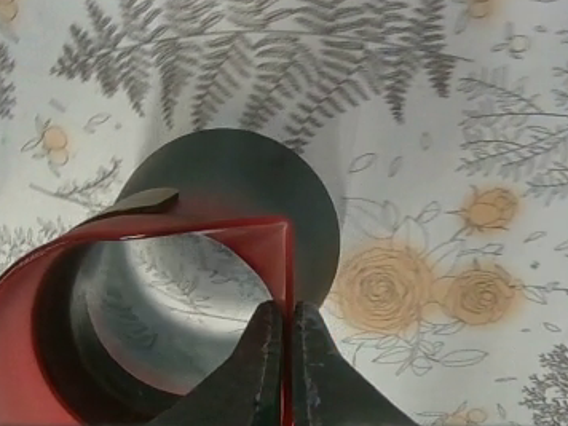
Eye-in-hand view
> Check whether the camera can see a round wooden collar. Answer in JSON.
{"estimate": false}
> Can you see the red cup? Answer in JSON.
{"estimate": true}
